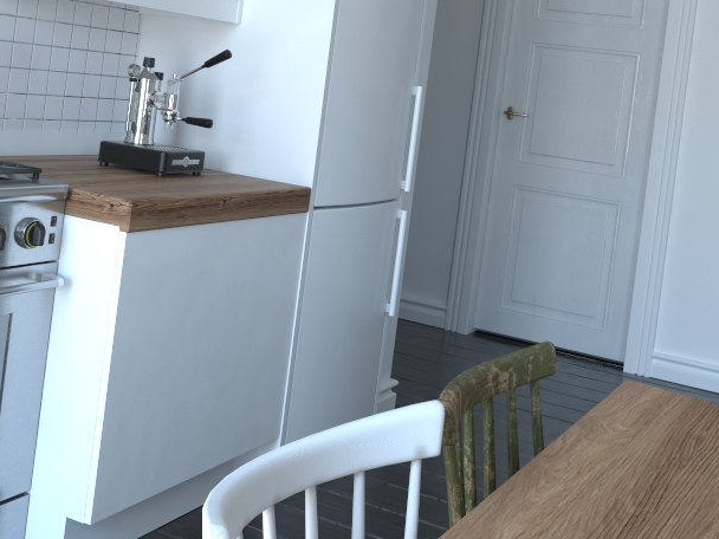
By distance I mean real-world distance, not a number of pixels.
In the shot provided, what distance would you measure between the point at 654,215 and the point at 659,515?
360 centimetres

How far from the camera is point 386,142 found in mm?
3370

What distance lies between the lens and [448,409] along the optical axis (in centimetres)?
133

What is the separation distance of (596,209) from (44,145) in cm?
284

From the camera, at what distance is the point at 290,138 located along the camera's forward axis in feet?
10.1

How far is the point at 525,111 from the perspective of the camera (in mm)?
5113

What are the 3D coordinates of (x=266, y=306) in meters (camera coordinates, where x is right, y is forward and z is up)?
(-0.26, 2.98, -0.10)

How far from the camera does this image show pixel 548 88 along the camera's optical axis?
5042 mm

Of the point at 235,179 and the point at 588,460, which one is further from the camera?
the point at 235,179

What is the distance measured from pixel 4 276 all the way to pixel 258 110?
102cm

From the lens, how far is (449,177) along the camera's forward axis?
529 cm

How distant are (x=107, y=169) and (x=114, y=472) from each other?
32.3 inches

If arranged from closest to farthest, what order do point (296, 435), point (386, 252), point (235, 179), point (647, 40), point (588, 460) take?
point (588, 460)
point (235, 179)
point (296, 435)
point (386, 252)
point (647, 40)

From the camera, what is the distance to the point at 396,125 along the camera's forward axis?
11.2 ft

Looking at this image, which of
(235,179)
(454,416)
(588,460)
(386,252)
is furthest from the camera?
(386,252)

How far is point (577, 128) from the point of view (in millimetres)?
4995

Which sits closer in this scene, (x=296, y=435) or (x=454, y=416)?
(x=454, y=416)

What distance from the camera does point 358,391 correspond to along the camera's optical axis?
355 centimetres

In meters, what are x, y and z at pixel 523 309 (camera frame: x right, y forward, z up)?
(0.81, 5.25, -0.19)

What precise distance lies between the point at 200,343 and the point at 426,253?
9.10ft

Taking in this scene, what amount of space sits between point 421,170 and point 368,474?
90.5 inches

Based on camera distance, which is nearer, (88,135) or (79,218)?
(79,218)

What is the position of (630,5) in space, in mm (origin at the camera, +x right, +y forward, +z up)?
(1298, 4798, 1249)
